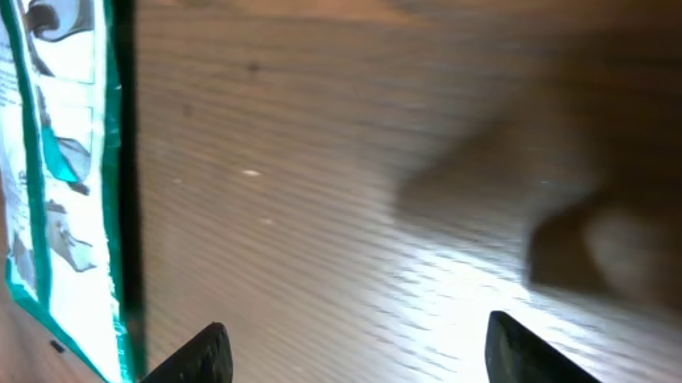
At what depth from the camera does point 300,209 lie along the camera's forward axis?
0.462 ft

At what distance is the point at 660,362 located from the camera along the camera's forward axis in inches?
3.60

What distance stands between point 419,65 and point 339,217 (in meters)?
0.051

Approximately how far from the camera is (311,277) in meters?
0.145

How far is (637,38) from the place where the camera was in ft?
0.268

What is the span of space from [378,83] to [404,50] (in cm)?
1.1

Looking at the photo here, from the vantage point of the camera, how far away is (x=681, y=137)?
81 millimetres

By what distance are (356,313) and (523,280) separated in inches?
2.16

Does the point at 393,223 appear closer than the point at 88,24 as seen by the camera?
Yes

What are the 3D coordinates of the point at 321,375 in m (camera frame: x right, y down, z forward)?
(-0.007, 0.067, 0.153)

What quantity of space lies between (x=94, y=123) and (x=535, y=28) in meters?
0.159

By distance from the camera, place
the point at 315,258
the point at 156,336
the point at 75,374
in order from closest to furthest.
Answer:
the point at 315,258 < the point at 156,336 < the point at 75,374

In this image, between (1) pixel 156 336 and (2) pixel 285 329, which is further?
(1) pixel 156 336

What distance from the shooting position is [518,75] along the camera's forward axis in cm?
9.5

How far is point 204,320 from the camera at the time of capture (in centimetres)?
18.7

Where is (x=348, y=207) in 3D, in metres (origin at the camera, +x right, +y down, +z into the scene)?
(0.002, 0.005, 0.130)

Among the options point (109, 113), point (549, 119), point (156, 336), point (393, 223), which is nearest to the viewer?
point (549, 119)

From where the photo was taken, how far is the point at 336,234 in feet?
0.442

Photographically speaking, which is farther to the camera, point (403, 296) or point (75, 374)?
point (75, 374)

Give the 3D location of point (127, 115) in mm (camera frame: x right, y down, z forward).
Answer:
(-92, -33, 185)

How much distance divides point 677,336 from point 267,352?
0.132 meters

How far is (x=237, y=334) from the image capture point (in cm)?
17.6
